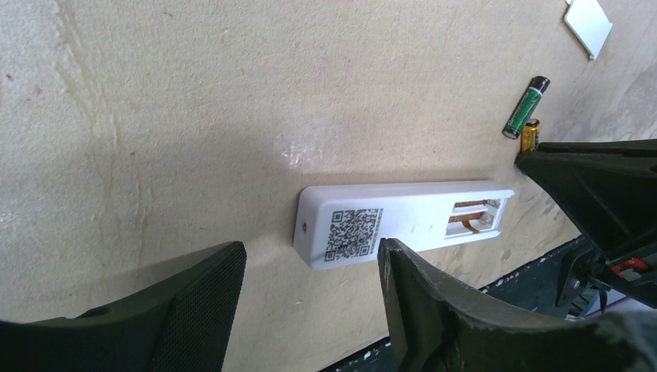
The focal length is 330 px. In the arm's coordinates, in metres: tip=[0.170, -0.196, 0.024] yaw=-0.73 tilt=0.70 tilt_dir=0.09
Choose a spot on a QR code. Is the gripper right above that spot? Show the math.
QR code: at (354, 224)
Where the gripper would land: (315, 243)
Error right in the image ≈ 0.019 m
Error up in the image ≈ 0.006 m
Image right, in the arm's axes = (cos(yaw), sin(yaw)) = (cos(-0.73), sin(-0.73)) = (0.745, -0.667)
Image up, in the arm's axes = (-sin(yaw), cos(yaw)) = (0.667, 0.745)
Move = error right * image right + error up * image up = 0.019 * (0.745, -0.667) + 0.006 * (0.667, 0.745) = (0.018, -0.008) m
Goal = tip + move = (0.170, -0.196) + (0.018, -0.008) = (0.188, -0.204) m
Distance to move = sqrt(0.018^2 + (-0.008)^2) = 0.01970 m
Lined up (within 0.02 m)? 0.01970 < 0.02, so yes
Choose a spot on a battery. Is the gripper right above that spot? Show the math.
Battery: at (537, 88)
Where the gripper would land: (315, 243)
Error right in the image ≈ 0.171 m
Error up in the image ≈ 0.062 m
Image right, in the arm's axes = (cos(yaw), sin(yaw)) = (cos(-0.73), sin(-0.73)) = (0.745, -0.667)
Image up, in the arm's axes = (-sin(yaw), cos(yaw)) = (0.667, 0.745)
Move = error right * image right + error up * image up = 0.171 * (0.745, -0.667) + 0.062 * (0.667, 0.745) = (0.169, -0.068) m
Goal = tip + move = (0.170, -0.196) + (0.169, -0.068) = (0.339, -0.264) m
Distance to move = sqrt(0.169^2 + (-0.068)^2) = 0.182 m
Lined up (within 0.02 m)? 0.182 >= 0.02, so no
